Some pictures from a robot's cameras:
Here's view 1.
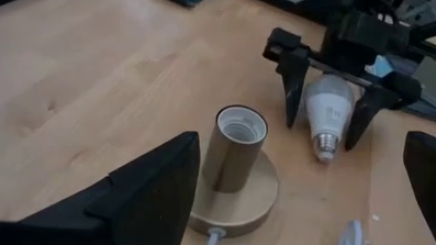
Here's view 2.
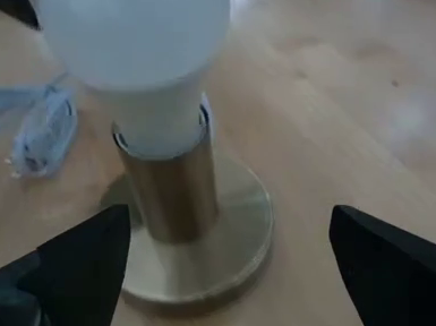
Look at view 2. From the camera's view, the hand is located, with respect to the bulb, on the right.
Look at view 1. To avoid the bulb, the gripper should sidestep left.
